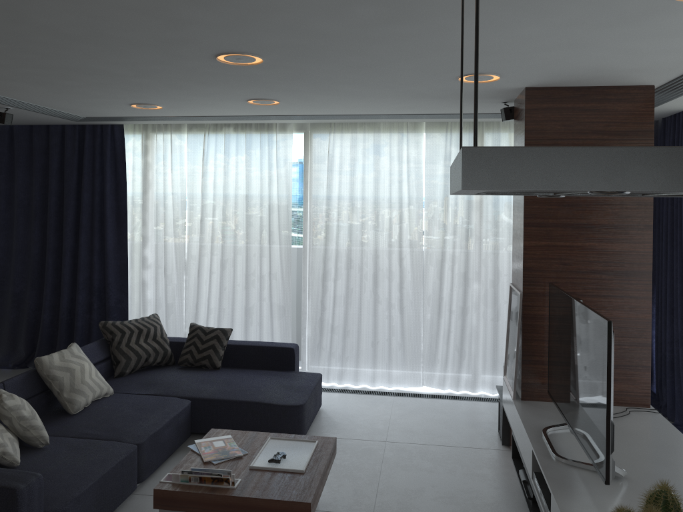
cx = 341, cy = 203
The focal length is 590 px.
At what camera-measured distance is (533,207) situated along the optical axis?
3841mm

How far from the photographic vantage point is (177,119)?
5.56 metres

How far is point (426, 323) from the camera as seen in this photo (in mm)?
5612

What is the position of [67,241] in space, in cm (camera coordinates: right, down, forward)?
(-283, 39, 607)

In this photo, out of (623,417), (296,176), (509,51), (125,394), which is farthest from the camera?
(296,176)

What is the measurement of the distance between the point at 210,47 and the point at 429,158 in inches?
121

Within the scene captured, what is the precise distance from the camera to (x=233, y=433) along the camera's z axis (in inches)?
144

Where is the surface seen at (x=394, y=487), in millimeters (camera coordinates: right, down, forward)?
(332, 1780, 3688)

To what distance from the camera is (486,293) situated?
556 cm

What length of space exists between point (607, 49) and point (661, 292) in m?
3.03

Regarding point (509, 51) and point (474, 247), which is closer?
point (509, 51)

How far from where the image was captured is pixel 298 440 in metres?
3.54

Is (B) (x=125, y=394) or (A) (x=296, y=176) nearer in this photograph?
(B) (x=125, y=394)

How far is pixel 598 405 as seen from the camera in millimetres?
2638

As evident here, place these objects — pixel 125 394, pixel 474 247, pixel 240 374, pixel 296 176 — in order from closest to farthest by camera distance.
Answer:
1. pixel 125 394
2. pixel 240 374
3. pixel 474 247
4. pixel 296 176

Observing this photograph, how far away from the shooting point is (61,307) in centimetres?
608

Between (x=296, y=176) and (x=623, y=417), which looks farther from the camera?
(x=296, y=176)

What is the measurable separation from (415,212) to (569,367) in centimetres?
264

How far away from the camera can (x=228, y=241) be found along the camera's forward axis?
5.95m

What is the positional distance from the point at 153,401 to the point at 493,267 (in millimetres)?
3150

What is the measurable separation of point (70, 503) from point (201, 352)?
2.23 metres

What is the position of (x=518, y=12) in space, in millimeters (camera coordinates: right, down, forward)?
(709, -765, 2358)

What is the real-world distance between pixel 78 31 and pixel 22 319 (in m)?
4.58
